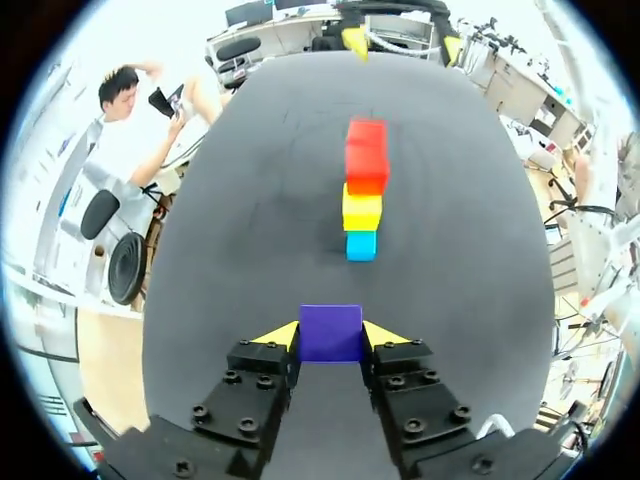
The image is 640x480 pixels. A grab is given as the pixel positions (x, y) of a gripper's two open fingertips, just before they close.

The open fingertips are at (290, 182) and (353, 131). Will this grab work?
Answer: No

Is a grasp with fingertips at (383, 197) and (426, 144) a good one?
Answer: No

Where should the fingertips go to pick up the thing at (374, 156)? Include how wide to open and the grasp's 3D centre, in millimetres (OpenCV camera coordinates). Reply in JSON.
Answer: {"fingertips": [[334, 174], [394, 179]], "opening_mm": 54, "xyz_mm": [31, -60, 178]}

